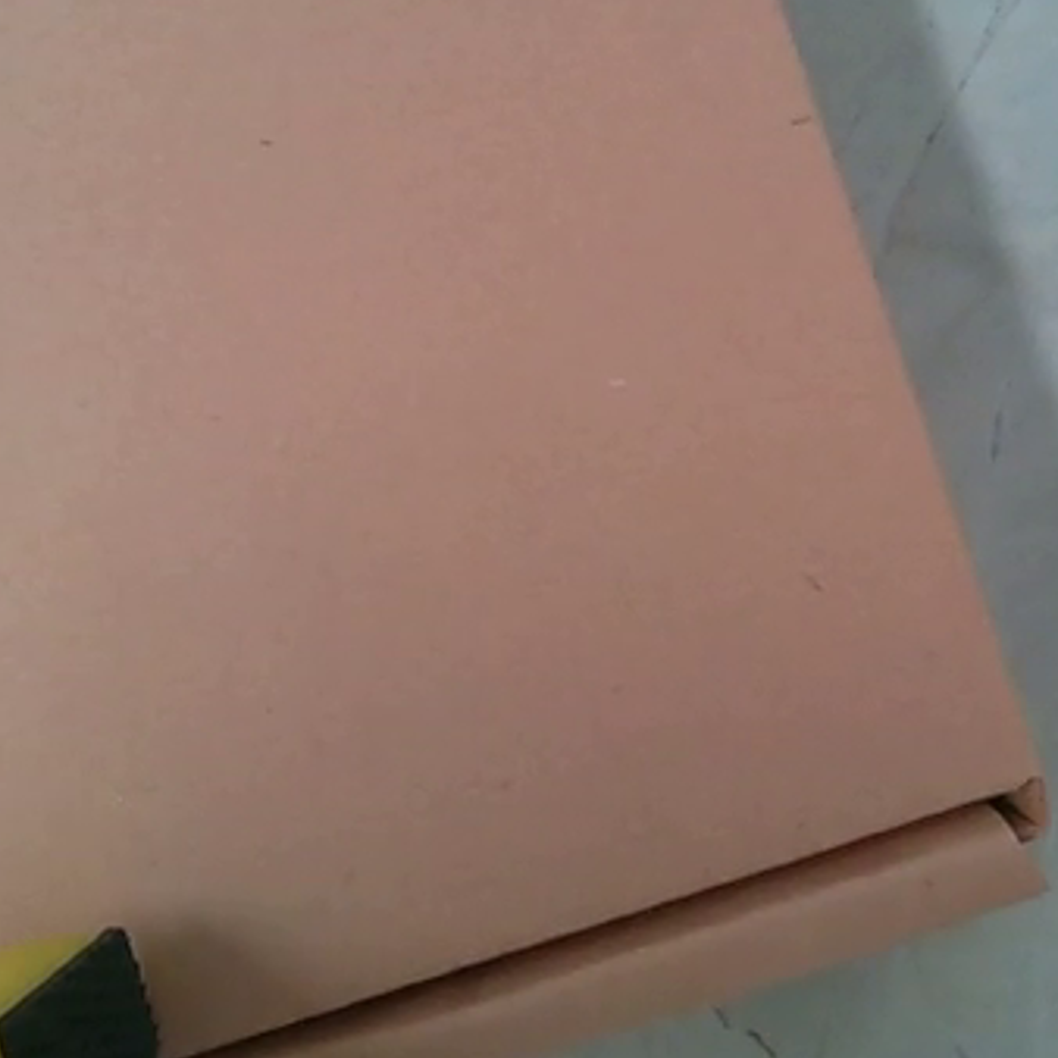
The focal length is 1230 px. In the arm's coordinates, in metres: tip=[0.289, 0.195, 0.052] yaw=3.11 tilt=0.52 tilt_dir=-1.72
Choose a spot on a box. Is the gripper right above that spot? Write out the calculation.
Box: pixel (277, 345)
Going straight down, the gripper lands at: (650, 974)
Offset right in the picture ≈ -0.032 m
Offset up in the picture ≈ 0.053 m
Picture right, in the arm's axes = (cos(yaw), sin(yaw)) = (cos(3.11), sin(3.11)) = (-1.000, 0.032)
Picture up, in the arm's axes = (-sin(yaw), cos(yaw)) = (-0.032, -1.000)
Move = offset right · picture right + offset up · picture up = -0.032 · (-1.000, 0.032) + 0.053 · (-0.032, -1.000) = (0.030, -0.054) m
Target = tip + move = (0.289, 0.195) + (0.030, -0.054) = (0.319, 0.141) m
Distance to move = √(0.030² + (-0.054)²) = 0.062 m
Lined up (within 0.02 m)? 0.062 ≥ 0.02, so no
